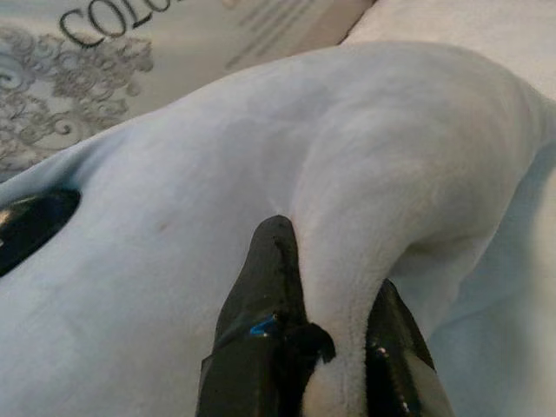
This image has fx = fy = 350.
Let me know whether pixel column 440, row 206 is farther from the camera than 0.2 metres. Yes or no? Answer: no
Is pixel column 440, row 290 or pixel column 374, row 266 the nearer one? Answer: pixel column 374, row 266
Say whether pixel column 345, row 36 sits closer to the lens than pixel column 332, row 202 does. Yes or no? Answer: no
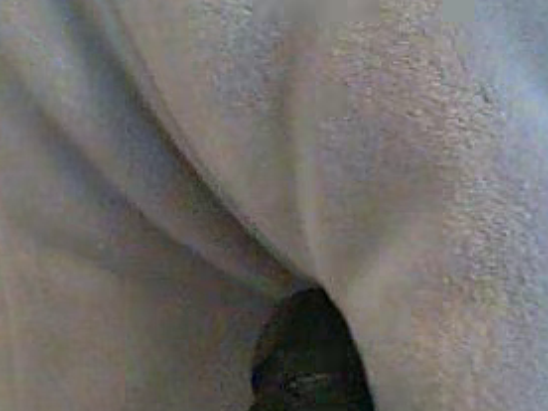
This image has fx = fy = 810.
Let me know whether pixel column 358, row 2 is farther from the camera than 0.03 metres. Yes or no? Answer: yes
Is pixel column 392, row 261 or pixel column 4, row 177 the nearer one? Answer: pixel column 392, row 261
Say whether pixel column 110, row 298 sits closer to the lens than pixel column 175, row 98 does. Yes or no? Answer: no
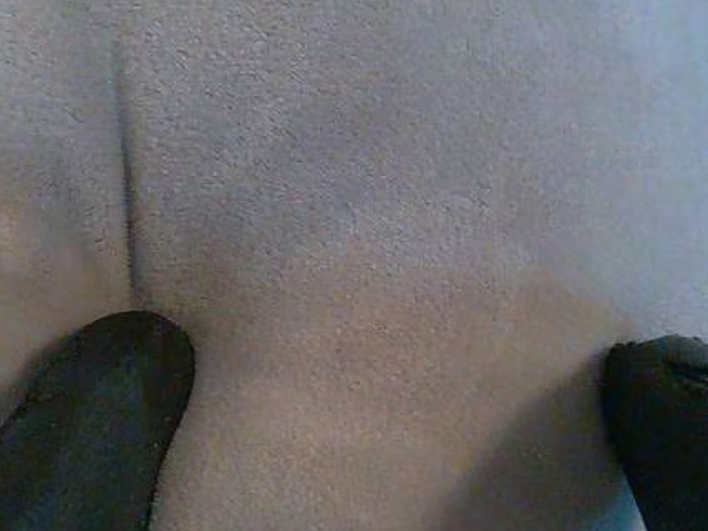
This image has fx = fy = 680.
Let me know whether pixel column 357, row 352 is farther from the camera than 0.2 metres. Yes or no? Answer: no
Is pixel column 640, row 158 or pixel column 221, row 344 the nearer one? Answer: pixel column 221, row 344
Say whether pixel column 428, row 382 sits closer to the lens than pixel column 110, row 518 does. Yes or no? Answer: no
